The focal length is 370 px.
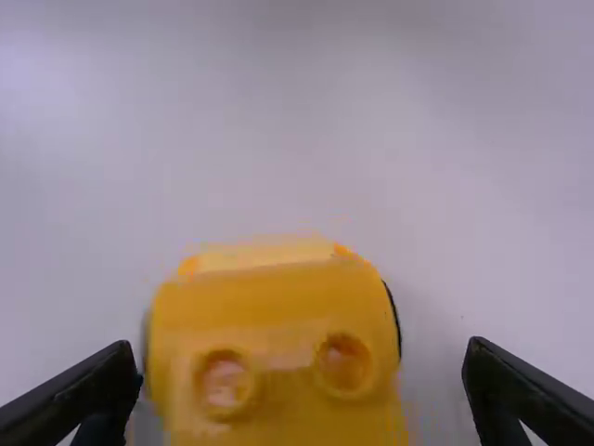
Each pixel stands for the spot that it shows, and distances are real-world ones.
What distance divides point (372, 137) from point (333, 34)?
3.07 inches

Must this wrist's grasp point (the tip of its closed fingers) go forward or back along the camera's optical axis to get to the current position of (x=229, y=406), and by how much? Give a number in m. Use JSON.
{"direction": "back", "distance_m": 0.025}

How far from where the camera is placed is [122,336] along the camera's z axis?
112 millimetres

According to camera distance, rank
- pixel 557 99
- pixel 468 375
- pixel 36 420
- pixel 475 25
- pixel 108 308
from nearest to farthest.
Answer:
pixel 36 420, pixel 468 375, pixel 108 308, pixel 557 99, pixel 475 25

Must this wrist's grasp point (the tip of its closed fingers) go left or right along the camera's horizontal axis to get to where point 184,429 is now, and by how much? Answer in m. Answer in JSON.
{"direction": "left", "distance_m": 0.023}

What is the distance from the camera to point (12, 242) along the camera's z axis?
0.13 meters

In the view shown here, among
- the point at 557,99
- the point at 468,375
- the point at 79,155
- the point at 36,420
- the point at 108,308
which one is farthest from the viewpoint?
the point at 557,99

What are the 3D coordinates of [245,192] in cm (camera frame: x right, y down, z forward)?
(-2.0, -1.3, 14.2)

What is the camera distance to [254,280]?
3.28 inches

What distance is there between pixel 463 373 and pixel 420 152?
0.09 meters

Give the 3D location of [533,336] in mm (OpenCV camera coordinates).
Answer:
(75, 35, 116)

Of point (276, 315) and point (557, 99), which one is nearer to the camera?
point (276, 315)

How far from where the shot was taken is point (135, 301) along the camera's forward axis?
4.64 inches

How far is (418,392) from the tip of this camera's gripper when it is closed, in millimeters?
39

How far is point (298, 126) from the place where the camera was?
0.530 ft

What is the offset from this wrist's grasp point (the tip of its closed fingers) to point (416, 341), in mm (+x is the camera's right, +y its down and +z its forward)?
(36, 1, 19)

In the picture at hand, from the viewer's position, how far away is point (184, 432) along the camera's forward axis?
0.07m

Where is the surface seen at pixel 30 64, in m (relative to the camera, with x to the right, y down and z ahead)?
(-0.132, -0.080, 0.177)

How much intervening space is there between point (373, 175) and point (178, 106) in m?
0.09

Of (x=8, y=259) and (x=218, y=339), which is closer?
(x=218, y=339)

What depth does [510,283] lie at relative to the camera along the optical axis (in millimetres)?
125

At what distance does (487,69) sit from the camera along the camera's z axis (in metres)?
0.19

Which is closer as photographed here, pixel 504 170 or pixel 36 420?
pixel 36 420

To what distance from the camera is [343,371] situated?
0.07 meters

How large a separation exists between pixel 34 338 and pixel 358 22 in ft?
0.69

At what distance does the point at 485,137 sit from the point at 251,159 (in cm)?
10.5
